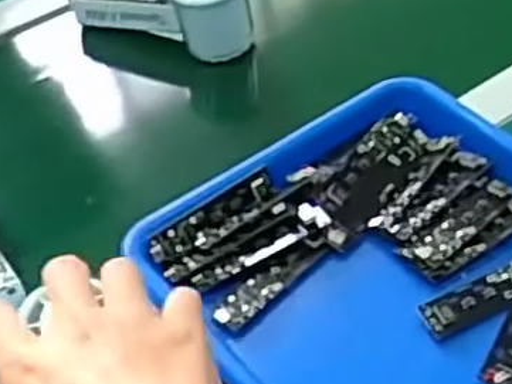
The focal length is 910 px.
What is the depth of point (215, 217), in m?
0.558
